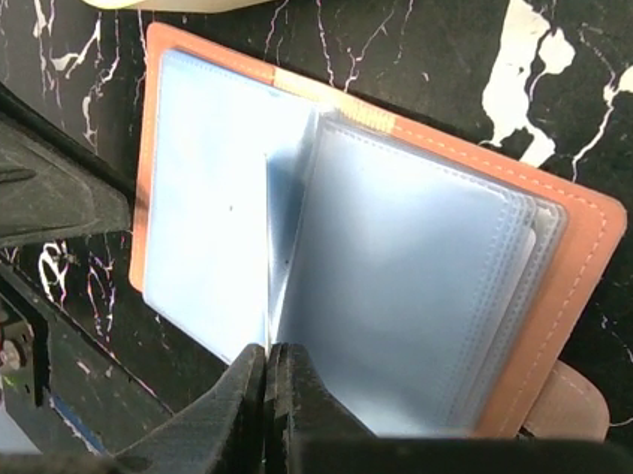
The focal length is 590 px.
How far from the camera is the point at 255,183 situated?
0.585ft

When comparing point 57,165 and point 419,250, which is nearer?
point 419,250

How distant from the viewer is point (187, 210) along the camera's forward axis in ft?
0.659

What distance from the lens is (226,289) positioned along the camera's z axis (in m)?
0.197

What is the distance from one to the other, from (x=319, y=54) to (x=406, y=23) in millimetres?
28

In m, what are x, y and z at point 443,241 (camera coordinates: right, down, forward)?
(0.030, 0.001, 0.142)

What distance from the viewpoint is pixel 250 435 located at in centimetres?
8.2

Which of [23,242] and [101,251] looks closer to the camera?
[23,242]

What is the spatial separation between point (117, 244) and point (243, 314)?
90mm

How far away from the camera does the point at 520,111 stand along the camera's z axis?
0.445 feet

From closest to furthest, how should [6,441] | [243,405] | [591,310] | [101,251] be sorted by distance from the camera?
[243,405]
[591,310]
[101,251]
[6,441]

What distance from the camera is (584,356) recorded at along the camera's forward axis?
13.7cm

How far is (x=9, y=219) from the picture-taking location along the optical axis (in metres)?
0.203

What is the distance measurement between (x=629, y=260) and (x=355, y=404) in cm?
8.4

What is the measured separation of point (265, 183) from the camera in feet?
0.577

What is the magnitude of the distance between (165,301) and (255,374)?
0.114 m

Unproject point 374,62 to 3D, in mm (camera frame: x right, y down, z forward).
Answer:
(15, -45, 156)

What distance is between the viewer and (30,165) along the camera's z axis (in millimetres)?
201

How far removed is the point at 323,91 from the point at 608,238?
0.271ft

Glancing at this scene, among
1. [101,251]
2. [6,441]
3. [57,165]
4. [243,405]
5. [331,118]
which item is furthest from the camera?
[6,441]

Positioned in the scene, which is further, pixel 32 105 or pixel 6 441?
pixel 6 441

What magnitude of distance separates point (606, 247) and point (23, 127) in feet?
0.602

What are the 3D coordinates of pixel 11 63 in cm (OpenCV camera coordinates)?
(-14.4, -8.1, 27.9)
